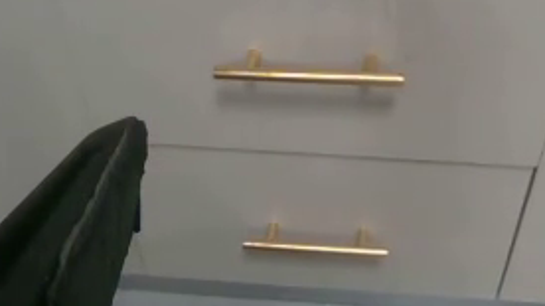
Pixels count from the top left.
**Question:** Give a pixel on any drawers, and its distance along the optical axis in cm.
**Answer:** column 309, row 14, 48.8 centimeters

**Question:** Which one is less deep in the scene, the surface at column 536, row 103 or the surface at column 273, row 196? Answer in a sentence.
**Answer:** The surface at column 536, row 103 is closer to the camera.

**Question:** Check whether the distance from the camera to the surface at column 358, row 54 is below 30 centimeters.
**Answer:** No.

